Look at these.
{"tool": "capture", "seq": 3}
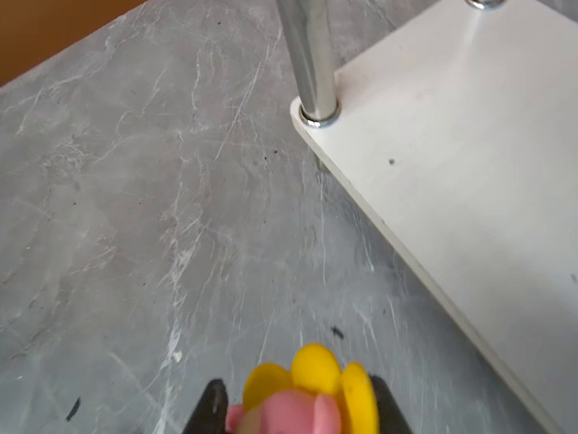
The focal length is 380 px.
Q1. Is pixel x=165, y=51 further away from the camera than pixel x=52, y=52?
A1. no

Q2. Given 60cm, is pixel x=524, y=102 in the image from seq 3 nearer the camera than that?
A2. yes

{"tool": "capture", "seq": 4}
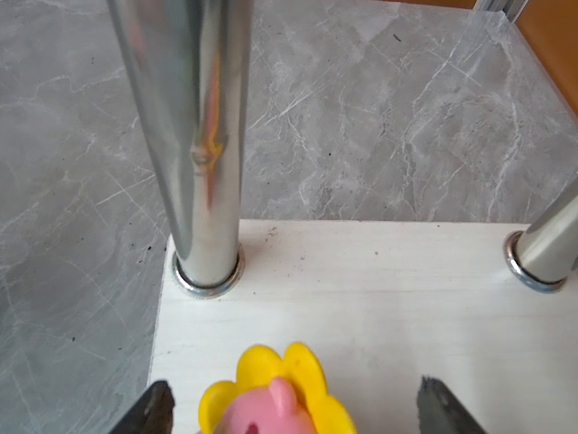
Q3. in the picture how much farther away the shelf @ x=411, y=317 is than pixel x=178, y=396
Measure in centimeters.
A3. 2.5cm

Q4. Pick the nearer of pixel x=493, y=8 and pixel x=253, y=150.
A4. pixel x=253, y=150

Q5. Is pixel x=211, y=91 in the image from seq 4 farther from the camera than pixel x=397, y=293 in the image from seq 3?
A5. no

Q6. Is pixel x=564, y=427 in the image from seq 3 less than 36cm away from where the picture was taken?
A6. yes

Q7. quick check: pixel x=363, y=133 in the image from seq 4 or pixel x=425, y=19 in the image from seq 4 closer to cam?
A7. pixel x=363, y=133 in the image from seq 4

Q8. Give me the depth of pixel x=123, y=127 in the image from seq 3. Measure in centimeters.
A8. 39.2cm

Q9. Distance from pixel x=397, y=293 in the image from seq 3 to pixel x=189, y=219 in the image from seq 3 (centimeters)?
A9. 17.9cm

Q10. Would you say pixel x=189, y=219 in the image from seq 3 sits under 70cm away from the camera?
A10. yes

